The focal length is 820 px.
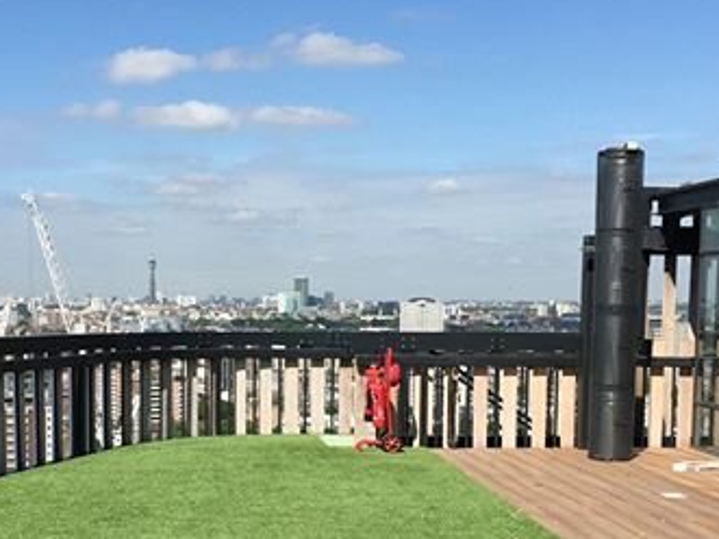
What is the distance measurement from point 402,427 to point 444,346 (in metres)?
0.94

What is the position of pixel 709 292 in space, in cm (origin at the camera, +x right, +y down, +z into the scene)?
(351, 23, 847)

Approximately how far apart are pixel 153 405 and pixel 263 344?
4.37 feet

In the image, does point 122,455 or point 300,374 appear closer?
point 122,455

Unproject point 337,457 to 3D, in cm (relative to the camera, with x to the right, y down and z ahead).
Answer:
(-21, 175, 764)

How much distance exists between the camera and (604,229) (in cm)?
805

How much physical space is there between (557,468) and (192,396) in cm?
386

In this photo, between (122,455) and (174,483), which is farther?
(122,455)

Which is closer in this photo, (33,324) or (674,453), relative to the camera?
(674,453)

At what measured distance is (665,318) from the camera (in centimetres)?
910

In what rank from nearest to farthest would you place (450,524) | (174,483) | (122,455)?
(450,524), (174,483), (122,455)

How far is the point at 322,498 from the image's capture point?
600cm

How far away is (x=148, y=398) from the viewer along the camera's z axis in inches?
336

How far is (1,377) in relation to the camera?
6.77m

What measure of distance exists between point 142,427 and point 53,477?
6.27 ft

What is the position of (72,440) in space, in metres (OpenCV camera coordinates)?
(-2.73, 1.62, 7.67)

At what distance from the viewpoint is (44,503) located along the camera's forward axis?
571cm

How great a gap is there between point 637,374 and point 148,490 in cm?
515

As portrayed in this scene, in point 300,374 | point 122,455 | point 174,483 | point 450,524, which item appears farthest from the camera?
point 300,374

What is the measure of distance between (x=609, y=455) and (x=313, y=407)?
3.09 m

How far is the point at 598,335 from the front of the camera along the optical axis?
26.5ft

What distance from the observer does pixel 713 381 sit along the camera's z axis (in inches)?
329

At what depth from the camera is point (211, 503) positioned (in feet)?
18.9
